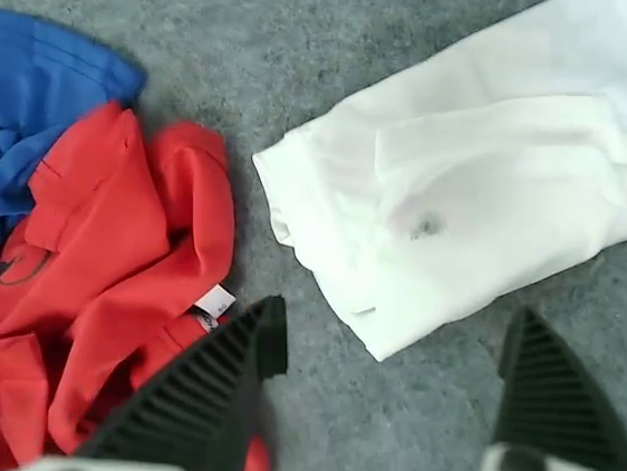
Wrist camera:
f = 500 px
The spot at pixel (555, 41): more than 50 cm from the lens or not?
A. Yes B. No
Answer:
B
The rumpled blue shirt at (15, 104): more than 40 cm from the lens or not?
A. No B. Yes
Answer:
A
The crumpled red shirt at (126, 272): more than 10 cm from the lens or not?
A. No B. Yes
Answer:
B
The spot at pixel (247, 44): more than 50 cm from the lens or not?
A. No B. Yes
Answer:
A
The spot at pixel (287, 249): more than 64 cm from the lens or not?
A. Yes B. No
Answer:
B
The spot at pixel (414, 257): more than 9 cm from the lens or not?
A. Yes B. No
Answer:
A
